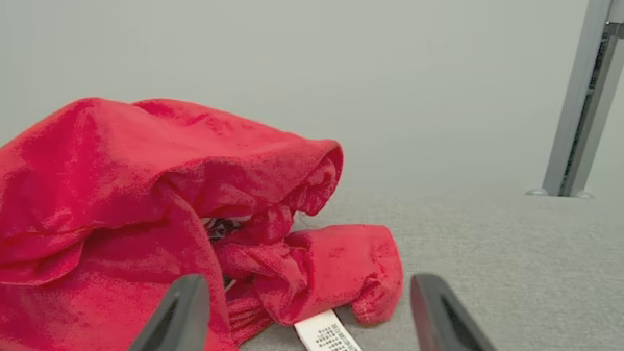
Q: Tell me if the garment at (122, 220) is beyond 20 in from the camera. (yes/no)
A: no
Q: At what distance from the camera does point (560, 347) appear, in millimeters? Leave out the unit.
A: 261
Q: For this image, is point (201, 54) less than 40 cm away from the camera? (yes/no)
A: no
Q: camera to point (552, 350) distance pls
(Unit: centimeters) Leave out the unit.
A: 25.9
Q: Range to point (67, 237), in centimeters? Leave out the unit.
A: 23.8
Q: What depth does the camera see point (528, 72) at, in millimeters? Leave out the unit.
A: 765
